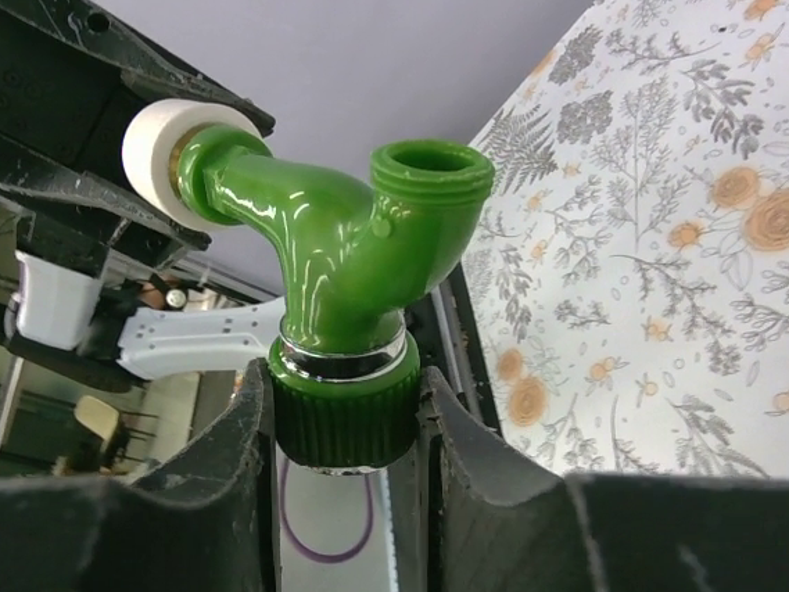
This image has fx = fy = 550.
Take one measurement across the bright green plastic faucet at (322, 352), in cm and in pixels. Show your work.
Actual span: about 6.6 cm
Edge pixels: (314, 466), (335, 170)
Apparent span = sqrt((335 - 314)^2 + (466 - 170)^2) = 297 px
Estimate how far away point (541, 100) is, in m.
0.554
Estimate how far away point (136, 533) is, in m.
0.045
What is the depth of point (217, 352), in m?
0.493
